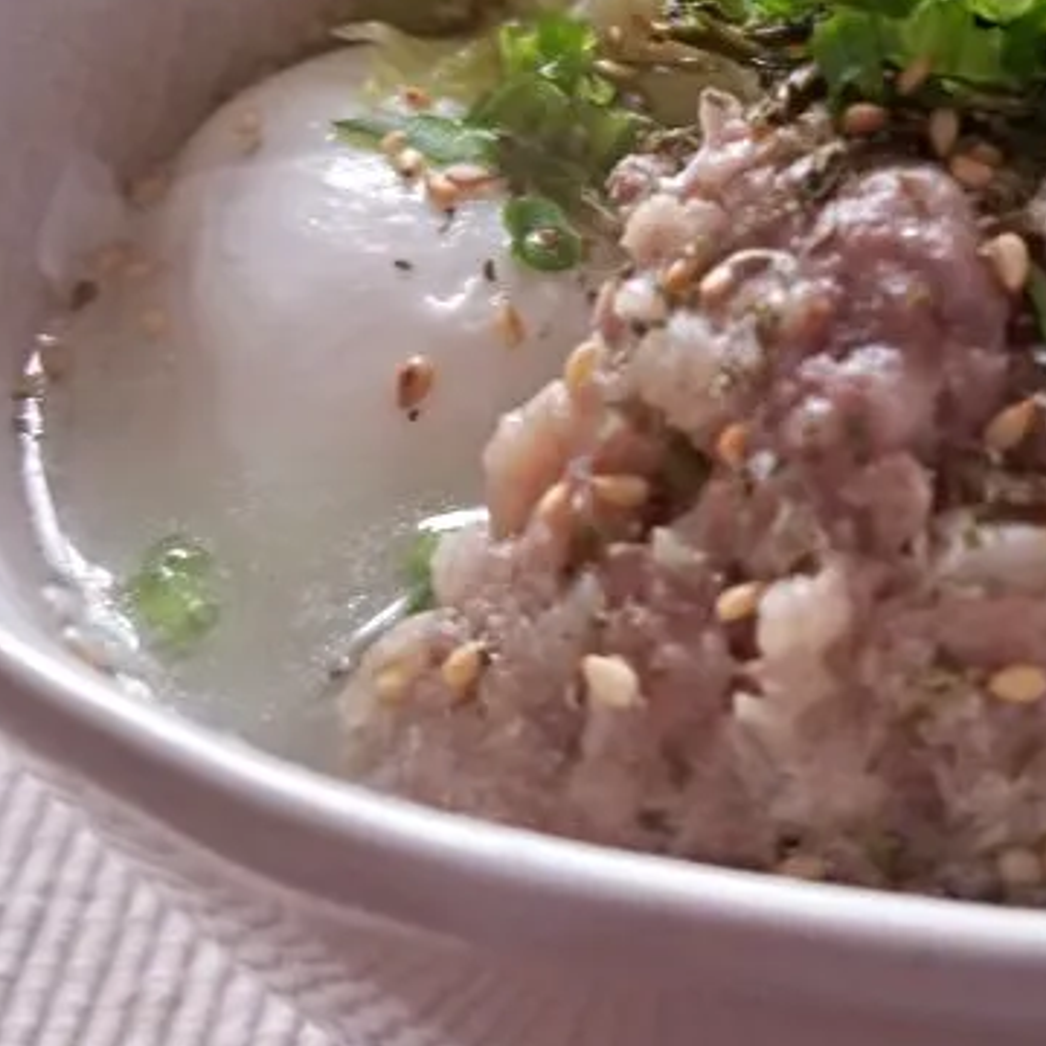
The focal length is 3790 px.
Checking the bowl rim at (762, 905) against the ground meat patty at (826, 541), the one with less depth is the bowl rim.
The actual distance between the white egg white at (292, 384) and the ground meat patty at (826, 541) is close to 2.5 inches.
